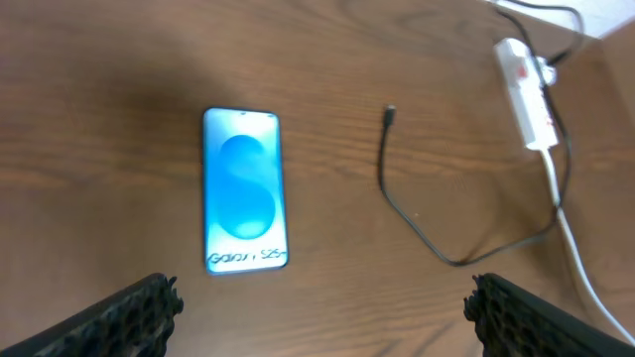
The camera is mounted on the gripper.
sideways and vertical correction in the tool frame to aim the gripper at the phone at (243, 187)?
7.0 centimetres left; 6.7 centimetres down.
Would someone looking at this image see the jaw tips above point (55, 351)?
Yes.
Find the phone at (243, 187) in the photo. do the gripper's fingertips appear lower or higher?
Lower.
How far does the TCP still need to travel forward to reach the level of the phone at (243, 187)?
~19.4 centimetres.
